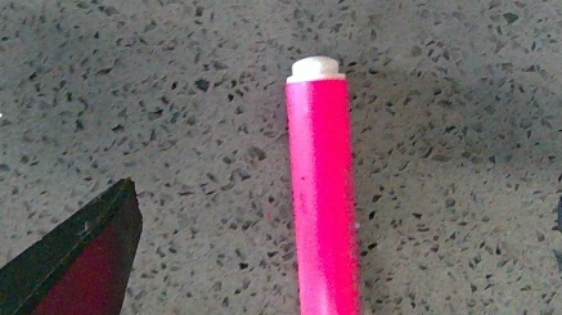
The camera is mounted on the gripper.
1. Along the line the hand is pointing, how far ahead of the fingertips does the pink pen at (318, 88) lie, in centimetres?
3 centimeters.
